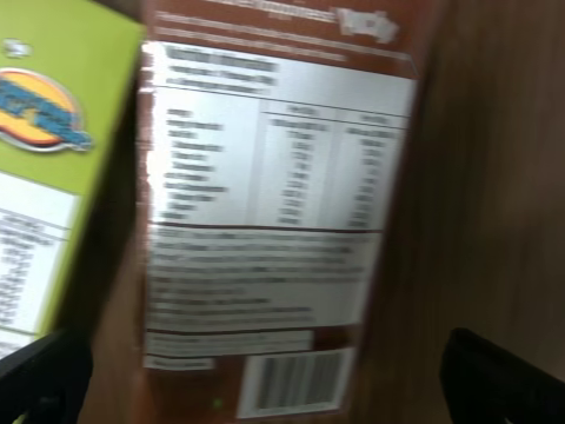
In the image from the wrist camera, what shift lines the gripper up on the green snack box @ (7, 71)?
A: right 6 centimeters; down 6 centimeters
B: left 6 centimeters; down 6 centimeters
C: left 6 centimeters; up 6 centimeters
D: right 6 centimeters; up 6 centimeters
Answer:
C: left 6 centimeters; up 6 centimeters
How much does the wrist need to advance for the fingertips to be even with the green snack box?
A: 2 centimeters
B: 4 centimeters
Answer:
A: 2 centimeters
